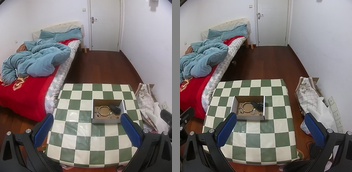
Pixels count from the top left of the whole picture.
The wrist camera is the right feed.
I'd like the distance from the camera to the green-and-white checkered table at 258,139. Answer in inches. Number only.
13.9
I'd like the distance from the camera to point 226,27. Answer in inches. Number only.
63.3
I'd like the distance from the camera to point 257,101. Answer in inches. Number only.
19.4
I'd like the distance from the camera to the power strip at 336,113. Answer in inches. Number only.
21.8
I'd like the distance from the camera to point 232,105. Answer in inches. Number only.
16.2
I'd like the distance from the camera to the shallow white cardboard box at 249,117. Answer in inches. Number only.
15.5
